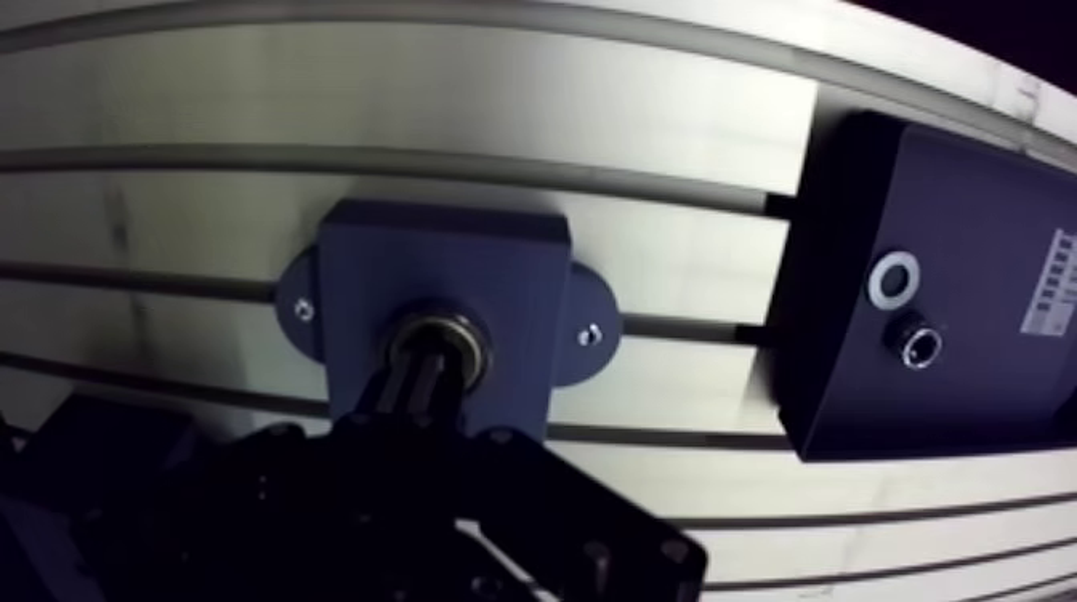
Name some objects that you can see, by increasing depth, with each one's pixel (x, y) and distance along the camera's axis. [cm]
- blue mounting block: [545, 321]; 18.6 cm
- dark blue tray: [989, 229]; 19.0 cm
- metal washer: [906, 260]; 19.2 cm
- metal nut: [917, 343]; 20.4 cm

